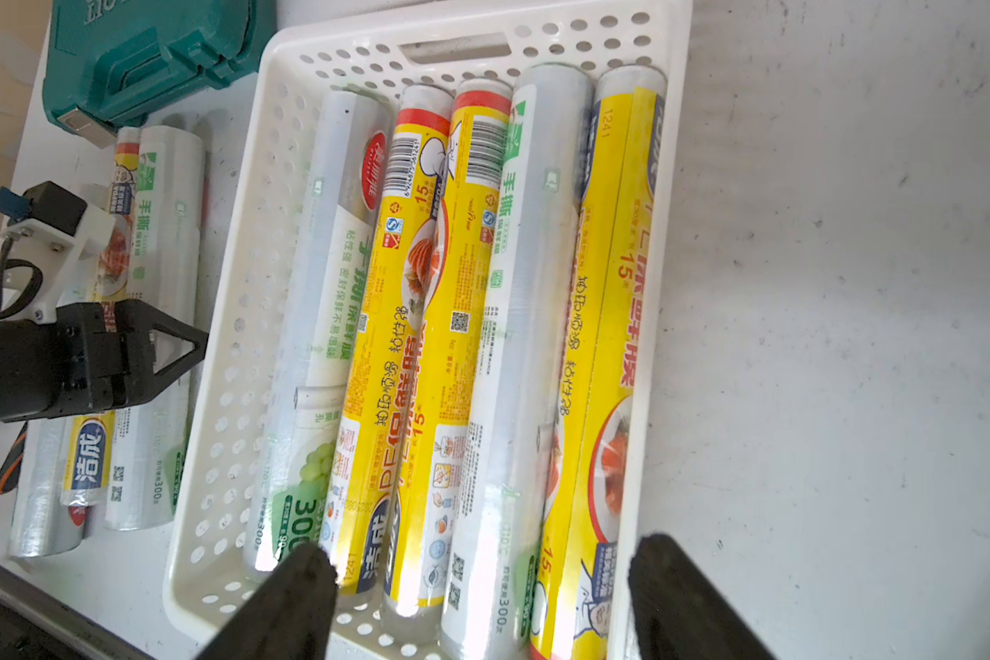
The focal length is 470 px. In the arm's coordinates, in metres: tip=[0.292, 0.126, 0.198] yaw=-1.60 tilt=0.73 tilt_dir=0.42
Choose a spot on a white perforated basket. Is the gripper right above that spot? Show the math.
White perforated basket: at (599, 24)
Where the gripper would land: (580, 470)
Error right in the image ~ 0.022 m
Error up in the image ~ 0.207 m
Image right, in the arm's axes = (cos(yaw), sin(yaw)) = (cos(-1.60), sin(-1.60)) = (-0.029, -1.000)
Image up, in the arm's axes = (-sin(yaw), cos(yaw)) = (1.000, -0.029)
Move = error right * image right + error up * image up = 0.022 * (-0.029, -1.000) + 0.207 * (1.000, -0.029) = (0.206, -0.028) m
Target = tip + move = (0.292, 0.126) + (0.206, -0.028) = (0.498, 0.098) m
Length of the move = sqrt(0.206**2 + (-0.028)**2) = 0.208 m
Lined up (within 0.02 m)? 0.208 >= 0.02, so no
